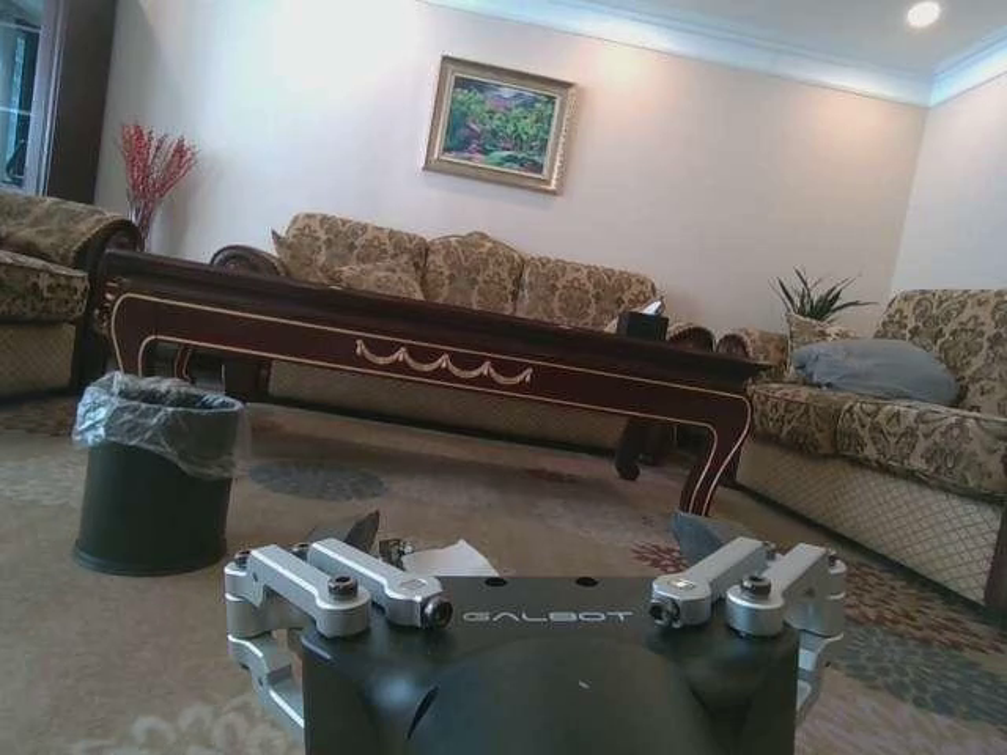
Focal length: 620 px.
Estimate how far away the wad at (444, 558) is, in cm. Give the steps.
True size ≈ 13.9 cm
Edge pixels: (405, 558), (485, 558)
Size in pixels = 485 - 405 = 80 px
Depth = focal length * true size / size in pixels = 620 * 13.9 / 80 = 107.7 cm
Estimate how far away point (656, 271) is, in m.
3.70
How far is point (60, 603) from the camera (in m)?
0.81
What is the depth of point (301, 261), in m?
2.85
